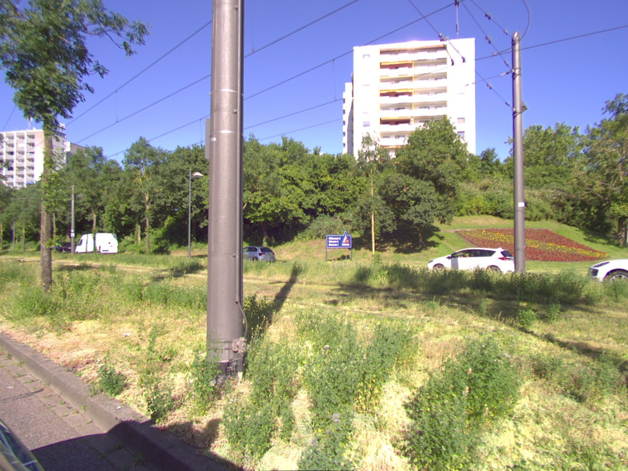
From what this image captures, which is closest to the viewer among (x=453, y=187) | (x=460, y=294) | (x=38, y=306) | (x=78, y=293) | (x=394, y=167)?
(x=38, y=306)

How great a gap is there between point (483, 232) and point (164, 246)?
38290 mm

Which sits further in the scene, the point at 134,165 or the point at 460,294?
the point at 134,165

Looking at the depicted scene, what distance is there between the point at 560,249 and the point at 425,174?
39.7 ft

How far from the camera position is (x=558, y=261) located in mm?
27346

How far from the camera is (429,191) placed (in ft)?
93.2

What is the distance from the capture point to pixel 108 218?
52.5 m

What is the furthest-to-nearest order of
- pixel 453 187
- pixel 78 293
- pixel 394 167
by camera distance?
pixel 453 187
pixel 394 167
pixel 78 293

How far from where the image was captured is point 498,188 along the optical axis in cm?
4126

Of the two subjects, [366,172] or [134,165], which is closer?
[366,172]

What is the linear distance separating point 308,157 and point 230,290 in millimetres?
38529

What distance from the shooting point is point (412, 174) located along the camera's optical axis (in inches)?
1171

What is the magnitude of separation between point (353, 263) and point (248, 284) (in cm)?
440

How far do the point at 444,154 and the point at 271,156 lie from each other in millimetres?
14852

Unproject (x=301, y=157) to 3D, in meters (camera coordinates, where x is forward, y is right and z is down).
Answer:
(47.51, -1.55, -9.13)

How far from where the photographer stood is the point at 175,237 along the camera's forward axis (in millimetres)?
53919

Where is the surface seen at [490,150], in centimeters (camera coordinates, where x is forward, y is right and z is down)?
(4875, 2187, -1025)

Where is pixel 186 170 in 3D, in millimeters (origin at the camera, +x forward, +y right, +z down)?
(42746, -14005, -6974)

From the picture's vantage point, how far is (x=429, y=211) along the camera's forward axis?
2740 cm

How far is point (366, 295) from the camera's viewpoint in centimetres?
968

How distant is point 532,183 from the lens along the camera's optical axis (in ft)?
143

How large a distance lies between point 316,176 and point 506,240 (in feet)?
61.7

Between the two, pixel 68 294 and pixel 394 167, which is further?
pixel 394 167
